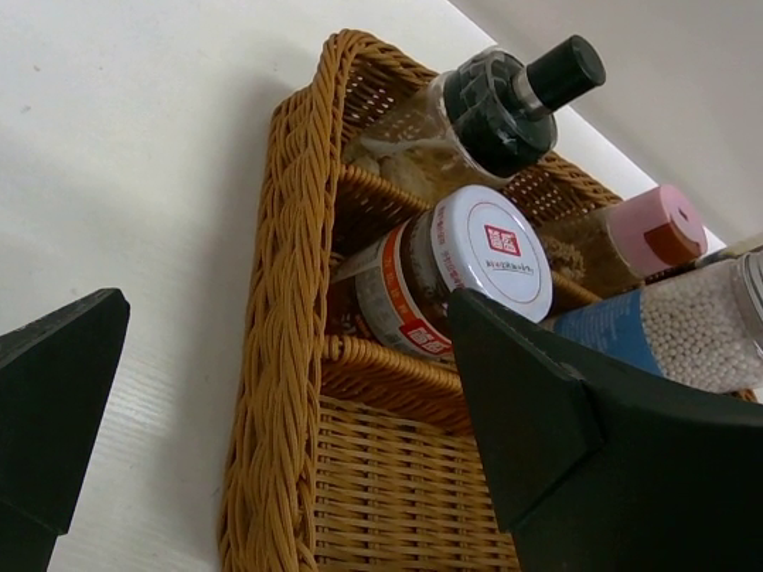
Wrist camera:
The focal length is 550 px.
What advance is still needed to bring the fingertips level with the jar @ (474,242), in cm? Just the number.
5.2

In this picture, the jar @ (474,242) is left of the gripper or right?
right

